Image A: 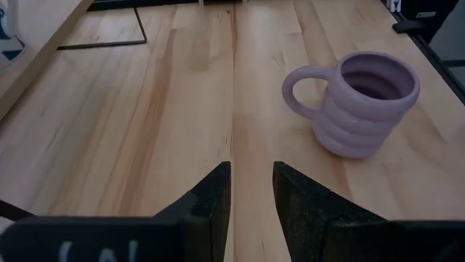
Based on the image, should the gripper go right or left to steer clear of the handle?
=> Left
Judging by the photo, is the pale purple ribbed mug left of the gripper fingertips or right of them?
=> Right
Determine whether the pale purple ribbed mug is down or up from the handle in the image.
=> Down
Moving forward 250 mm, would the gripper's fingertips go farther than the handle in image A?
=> Yes
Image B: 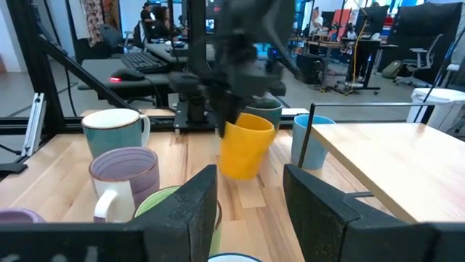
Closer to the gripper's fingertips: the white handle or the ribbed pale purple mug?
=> The ribbed pale purple mug
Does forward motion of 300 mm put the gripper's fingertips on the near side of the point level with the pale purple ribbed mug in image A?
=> No
